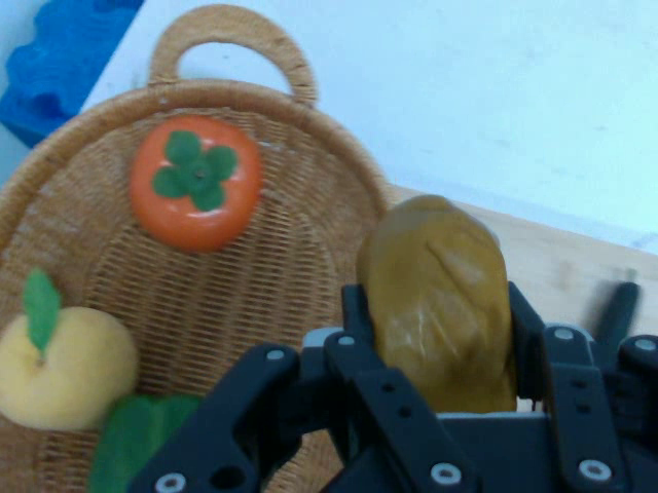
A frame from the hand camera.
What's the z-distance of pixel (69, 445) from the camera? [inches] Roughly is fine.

Roughly 16 inches.

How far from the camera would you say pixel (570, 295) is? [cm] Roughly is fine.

It's about 44 centimetres away.

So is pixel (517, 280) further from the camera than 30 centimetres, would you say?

Yes

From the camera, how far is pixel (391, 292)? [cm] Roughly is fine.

The camera is 17 centimetres from pixel (391, 292).

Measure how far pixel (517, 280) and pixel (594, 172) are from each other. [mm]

Just about 108 millimetres.

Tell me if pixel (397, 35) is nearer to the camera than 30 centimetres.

No

